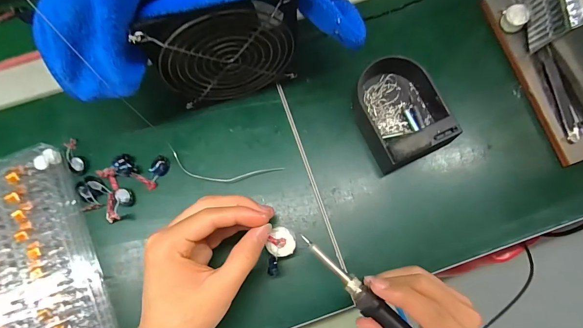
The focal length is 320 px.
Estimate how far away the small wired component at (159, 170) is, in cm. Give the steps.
Edge pixels: (169, 159), (151, 179)
Actual size ~ 2.6 cm
Size in the image = sqrt((169 - 151)**2 + (179 - 159)**2) = 27 px
Depth = focal length * actual size / size in the image = 320 * 2.6 / 27 = 30.8 cm
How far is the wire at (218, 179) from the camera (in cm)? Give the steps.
Edge pixels: (170, 147), (283, 169)
Actual size ~ 11.5 cm
Size in the image = sqrt((283 - 170)**2 + (169 - 147)**2) = 115 px
Depth = focal length * actual size / size in the image = 320 * 11.5 / 115 = 32.0 cm
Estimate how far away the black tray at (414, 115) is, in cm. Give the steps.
Edge pixels: (375, 61), (424, 156)
Actual size ~ 10.4 cm
Size in the image = sqrt((424 - 375)**2 + (156 - 61)**2) = 107 px
Depth = focal length * actual size / size in the image = 320 * 10.4 / 107 = 31.1 cm
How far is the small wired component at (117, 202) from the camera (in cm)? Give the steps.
Edge pixels: (118, 188), (118, 221)
Actual size ~ 3.2 cm
Size in the image = 221 - 188 = 33 px
Depth = focal length * actual size / size in the image = 320 * 3.2 / 33 = 31.0 cm
